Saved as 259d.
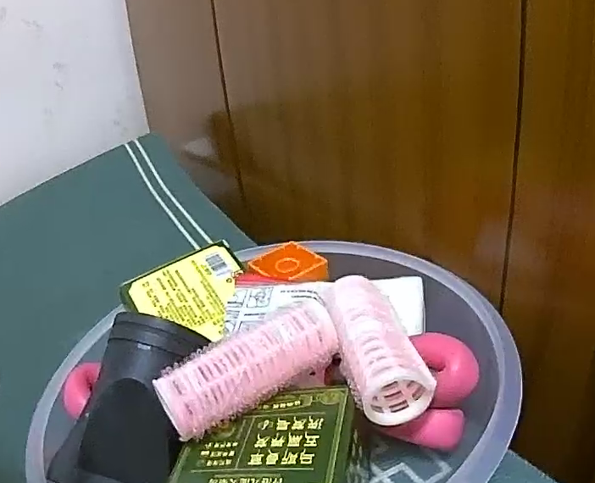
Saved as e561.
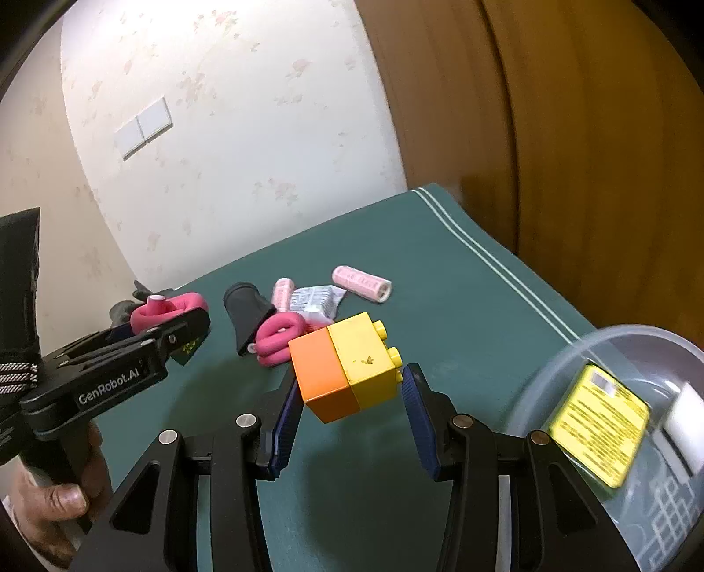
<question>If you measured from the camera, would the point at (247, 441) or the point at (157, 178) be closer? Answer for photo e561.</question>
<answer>point at (247, 441)</answer>
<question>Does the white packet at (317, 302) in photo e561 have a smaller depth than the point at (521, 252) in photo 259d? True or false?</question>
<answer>false</answer>
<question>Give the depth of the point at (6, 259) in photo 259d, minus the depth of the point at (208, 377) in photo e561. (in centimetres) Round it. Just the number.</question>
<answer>21</answer>
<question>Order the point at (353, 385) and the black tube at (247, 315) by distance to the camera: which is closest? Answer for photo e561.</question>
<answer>point at (353, 385)</answer>
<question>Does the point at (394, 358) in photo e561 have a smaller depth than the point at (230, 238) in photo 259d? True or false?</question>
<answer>true</answer>
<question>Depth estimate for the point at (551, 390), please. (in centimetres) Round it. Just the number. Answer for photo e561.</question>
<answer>12</answer>
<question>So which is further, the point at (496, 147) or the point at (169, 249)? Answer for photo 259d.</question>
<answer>point at (169, 249)</answer>
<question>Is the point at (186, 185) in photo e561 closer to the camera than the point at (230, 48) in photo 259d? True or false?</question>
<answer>false</answer>
